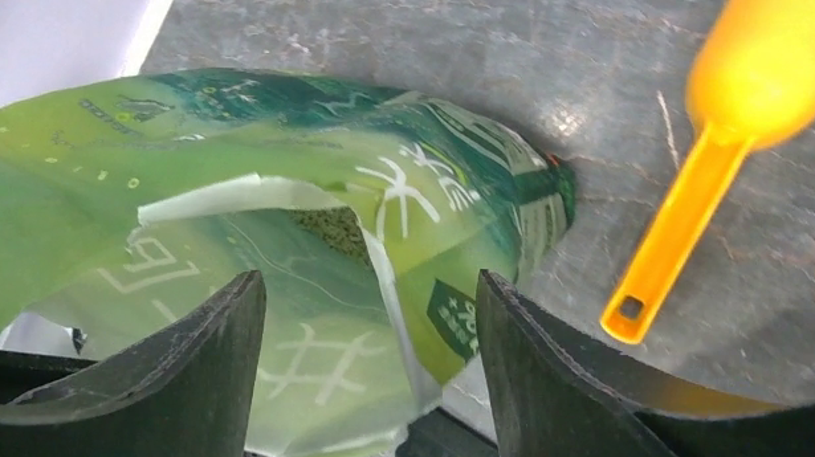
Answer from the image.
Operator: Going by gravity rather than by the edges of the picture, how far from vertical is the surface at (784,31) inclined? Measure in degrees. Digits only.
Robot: 77
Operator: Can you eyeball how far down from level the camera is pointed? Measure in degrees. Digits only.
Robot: 64
